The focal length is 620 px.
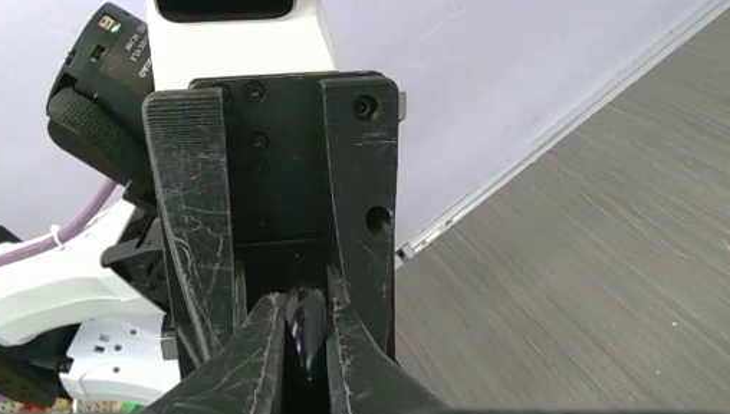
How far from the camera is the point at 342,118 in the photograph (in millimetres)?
177

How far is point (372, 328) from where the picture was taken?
164mm

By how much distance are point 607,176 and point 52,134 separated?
0.557 metres

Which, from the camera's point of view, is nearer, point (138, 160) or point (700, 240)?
point (138, 160)

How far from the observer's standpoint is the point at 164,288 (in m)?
0.327

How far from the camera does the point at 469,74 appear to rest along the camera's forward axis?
75.5 centimetres

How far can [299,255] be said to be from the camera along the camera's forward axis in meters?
0.198

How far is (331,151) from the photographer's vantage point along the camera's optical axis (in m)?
0.175

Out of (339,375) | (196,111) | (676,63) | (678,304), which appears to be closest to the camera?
(339,375)

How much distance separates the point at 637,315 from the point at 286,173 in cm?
44.9

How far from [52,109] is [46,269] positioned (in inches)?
6.32

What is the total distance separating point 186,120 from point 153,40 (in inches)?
1.47

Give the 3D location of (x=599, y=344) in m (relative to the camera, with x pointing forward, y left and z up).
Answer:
(0.544, -0.202, -0.119)

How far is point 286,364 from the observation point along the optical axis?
11.4 cm

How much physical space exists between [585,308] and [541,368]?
0.069 m

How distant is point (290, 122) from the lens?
18.8 cm

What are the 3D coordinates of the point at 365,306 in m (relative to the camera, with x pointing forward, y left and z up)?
(0.166, 0.000, -0.027)

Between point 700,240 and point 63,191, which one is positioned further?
point 63,191

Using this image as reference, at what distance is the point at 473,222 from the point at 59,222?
0.462m

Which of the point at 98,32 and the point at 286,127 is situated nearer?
the point at 286,127

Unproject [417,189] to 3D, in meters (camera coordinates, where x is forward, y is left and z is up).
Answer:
(0.809, -0.066, 0.022)

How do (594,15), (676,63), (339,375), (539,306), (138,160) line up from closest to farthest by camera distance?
1. (339,375)
2. (138,160)
3. (539,306)
4. (676,63)
5. (594,15)

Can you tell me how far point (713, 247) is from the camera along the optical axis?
54.8 cm
